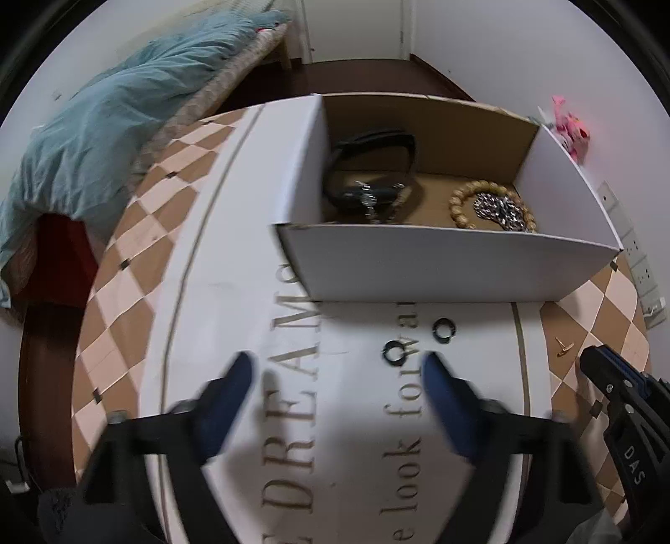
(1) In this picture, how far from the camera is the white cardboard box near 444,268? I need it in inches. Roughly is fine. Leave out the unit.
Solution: 4
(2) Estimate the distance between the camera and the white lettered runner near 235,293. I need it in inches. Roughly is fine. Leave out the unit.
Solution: 6
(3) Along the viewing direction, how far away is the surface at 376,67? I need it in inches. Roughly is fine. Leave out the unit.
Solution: 57
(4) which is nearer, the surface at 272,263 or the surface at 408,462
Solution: surface at 408,462
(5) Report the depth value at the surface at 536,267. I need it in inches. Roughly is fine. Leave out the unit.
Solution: 4
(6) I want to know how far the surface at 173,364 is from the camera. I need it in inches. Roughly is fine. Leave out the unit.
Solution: 5
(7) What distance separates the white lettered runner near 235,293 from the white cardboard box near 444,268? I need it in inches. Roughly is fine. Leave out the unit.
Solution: 5
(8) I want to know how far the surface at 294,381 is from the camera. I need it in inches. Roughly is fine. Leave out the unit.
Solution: 5
